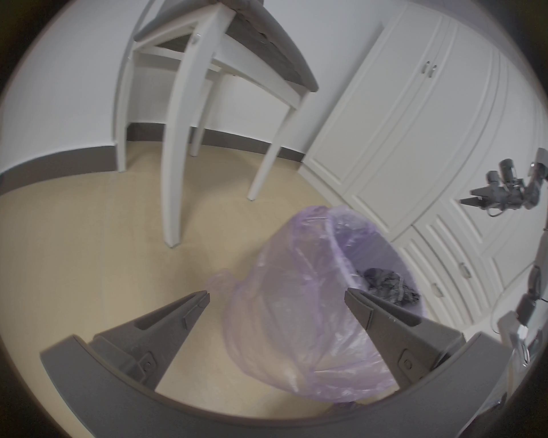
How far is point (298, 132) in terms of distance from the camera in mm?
1047

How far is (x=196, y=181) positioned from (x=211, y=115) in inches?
17.31

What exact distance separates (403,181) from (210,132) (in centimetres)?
105.5

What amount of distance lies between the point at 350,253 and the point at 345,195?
2.173ft

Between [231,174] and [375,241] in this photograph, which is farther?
[231,174]

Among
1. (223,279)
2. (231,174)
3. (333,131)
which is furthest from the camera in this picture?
(333,131)

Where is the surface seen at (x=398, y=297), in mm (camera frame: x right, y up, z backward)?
(200, -123, -173)

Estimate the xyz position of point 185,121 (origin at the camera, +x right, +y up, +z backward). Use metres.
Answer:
(-0.110, 0.124, -0.148)

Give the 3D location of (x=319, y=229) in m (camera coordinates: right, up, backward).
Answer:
(0.051, -0.010, -0.155)

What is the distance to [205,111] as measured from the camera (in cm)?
48.8

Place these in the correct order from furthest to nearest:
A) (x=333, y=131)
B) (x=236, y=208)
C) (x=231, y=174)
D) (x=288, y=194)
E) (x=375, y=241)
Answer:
(x=333, y=131) → (x=288, y=194) → (x=231, y=174) → (x=236, y=208) → (x=375, y=241)

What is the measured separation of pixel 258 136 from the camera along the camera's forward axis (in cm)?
90.6

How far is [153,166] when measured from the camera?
442mm

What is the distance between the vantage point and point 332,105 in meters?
0.982

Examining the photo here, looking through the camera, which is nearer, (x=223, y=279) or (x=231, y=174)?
(x=223, y=279)

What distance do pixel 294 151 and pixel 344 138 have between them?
19.54 inches

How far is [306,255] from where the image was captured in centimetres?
14.8

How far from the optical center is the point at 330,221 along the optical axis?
0.170 meters

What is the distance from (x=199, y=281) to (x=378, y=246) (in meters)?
0.376

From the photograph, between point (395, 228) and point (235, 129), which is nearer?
point (395, 228)

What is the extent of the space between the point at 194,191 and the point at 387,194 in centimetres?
89.7

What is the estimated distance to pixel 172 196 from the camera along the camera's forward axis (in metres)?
0.214

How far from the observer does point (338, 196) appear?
0.880 meters
